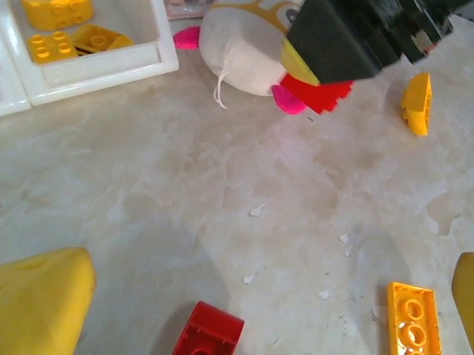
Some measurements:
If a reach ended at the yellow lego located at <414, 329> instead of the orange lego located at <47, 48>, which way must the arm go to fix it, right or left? left
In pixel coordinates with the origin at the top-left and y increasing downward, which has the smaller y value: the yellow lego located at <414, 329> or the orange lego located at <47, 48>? the orange lego
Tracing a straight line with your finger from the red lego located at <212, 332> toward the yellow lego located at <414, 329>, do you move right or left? right
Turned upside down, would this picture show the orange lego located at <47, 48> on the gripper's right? yes
